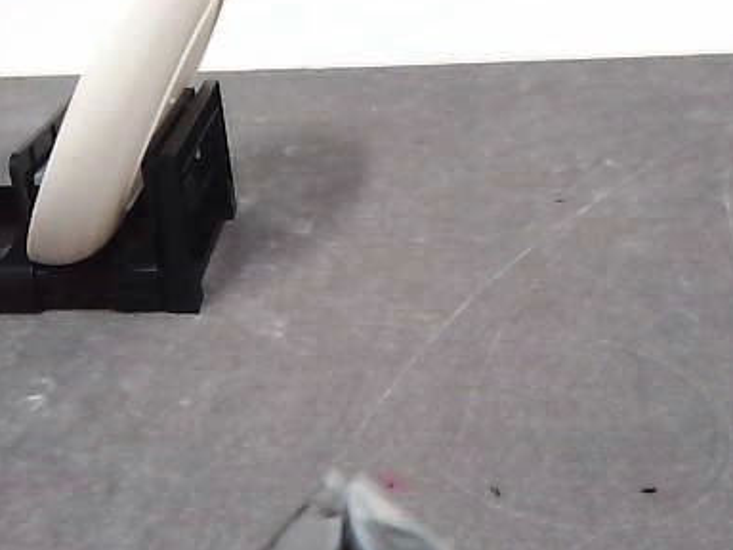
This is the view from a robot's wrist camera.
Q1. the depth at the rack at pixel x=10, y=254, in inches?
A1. 16.2

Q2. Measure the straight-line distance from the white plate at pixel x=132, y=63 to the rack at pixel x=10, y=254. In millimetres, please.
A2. 137

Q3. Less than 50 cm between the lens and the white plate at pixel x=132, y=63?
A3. Yes

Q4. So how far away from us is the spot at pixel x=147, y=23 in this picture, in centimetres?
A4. 32.9

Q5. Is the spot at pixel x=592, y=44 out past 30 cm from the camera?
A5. Yes

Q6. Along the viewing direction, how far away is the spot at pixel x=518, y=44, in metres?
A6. 0.747

